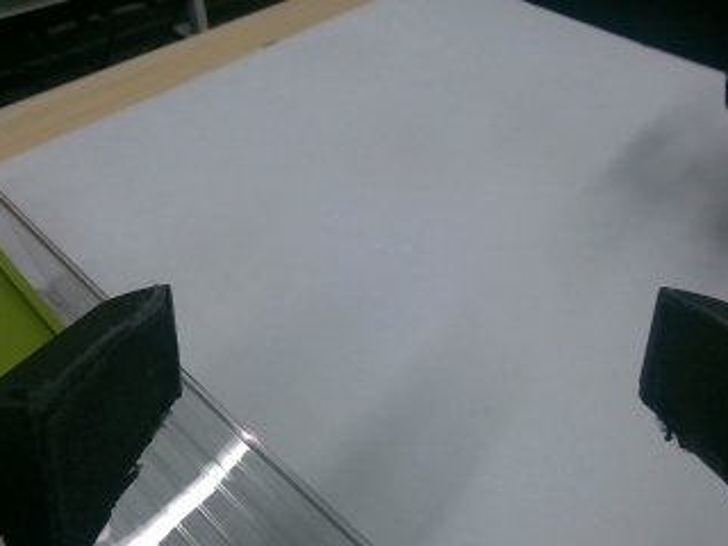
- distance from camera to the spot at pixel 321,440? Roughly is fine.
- 9 inches.
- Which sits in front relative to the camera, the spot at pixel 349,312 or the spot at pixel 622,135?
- The spot at pixel 349,312.
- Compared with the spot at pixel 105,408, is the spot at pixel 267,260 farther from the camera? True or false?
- True.
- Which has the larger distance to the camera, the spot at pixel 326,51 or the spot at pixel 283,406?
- The spot at pixel 326,51.
